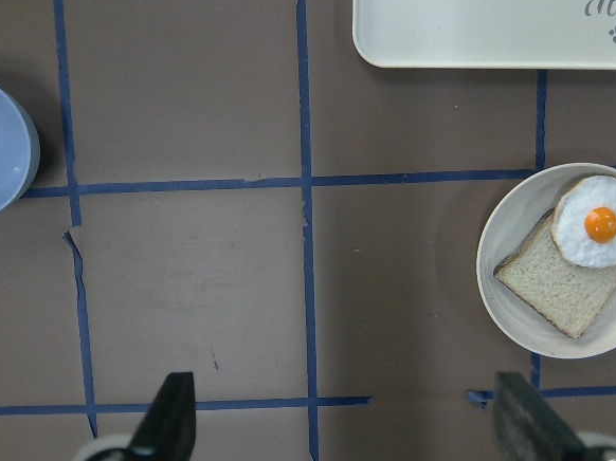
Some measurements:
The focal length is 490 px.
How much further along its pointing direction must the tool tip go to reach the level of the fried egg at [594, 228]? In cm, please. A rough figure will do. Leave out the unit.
32
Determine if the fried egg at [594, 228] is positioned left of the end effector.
nope
